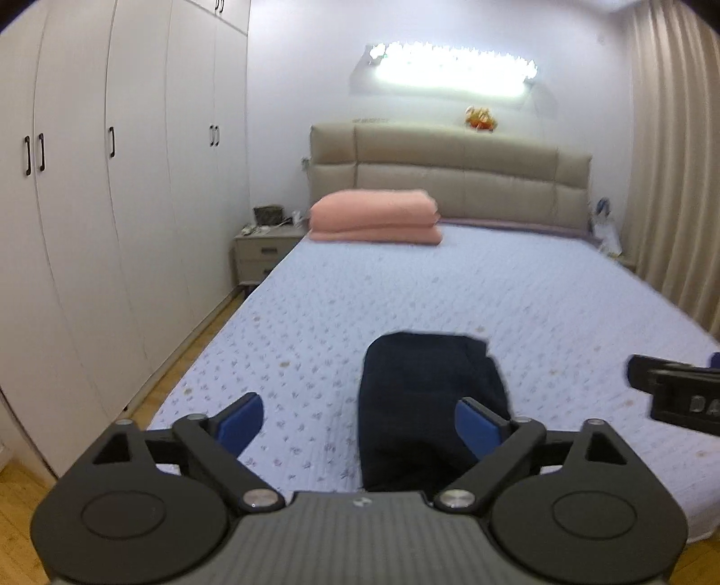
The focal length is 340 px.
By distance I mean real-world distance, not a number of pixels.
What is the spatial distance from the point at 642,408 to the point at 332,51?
2.53 meters

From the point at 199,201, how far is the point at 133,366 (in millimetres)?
965

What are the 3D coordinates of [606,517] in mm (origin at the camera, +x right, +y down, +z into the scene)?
(48, 39, 44)

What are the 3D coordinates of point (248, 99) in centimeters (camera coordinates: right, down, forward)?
(-81.5, -158.4, 196.6)

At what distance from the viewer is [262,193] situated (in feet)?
7.53

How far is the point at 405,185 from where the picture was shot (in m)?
1.95

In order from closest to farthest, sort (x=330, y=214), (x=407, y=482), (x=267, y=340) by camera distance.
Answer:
(x=407, y=482)
(x=267, y=340)
(x=330, y=214)

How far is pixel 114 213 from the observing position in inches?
39.88

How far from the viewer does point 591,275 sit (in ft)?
4.08

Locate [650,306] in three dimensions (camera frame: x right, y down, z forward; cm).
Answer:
(116.5, -4.7, 97.8)

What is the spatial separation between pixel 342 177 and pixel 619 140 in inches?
85.95

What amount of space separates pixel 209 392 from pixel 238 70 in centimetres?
223.4

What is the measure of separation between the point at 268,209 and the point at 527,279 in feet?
5.86

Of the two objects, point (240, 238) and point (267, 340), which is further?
point (240, 238)

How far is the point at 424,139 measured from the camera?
1.85 meters

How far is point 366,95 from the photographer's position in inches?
75.46

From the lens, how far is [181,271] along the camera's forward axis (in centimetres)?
156.4

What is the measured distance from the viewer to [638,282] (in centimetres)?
121.7

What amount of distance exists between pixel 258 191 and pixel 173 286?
1.12m

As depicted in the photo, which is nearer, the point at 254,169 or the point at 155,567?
the point at 155,567

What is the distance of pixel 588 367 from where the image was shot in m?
0.66

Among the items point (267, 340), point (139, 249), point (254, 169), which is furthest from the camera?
point (254, 169)
